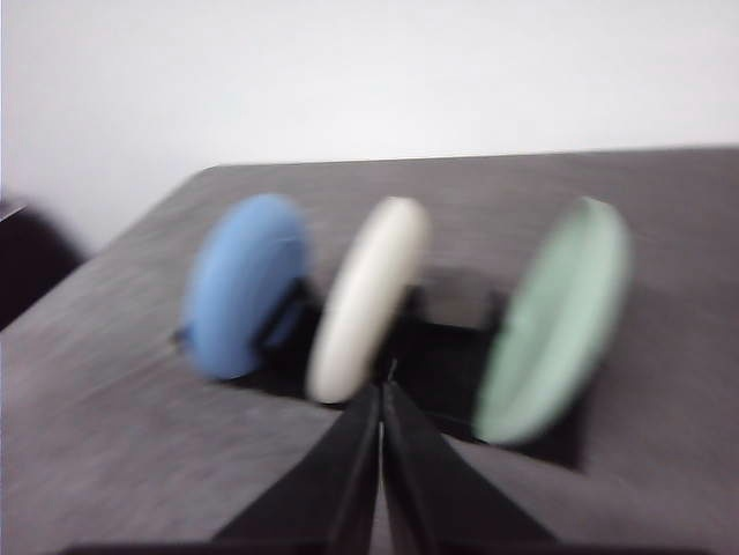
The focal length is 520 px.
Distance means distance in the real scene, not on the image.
The vector from the spot at pixel column 344, row 257 to the spot at pixel column 6, row 355 has a length of 52.3 cm.
The nearer to the camera, of the spot at pixel column 709, row 478 and the spot at pixel column 605, row 174, is the spot at pixel column 709, row 478.
The estimated depth of the spot at pixel column 46, row 124 from the camera is 124.8 cm.
As the crow flies, the spot at pixel column 709, row 478 to the spot at pixel column 569, row 28 is 52.5 cm.
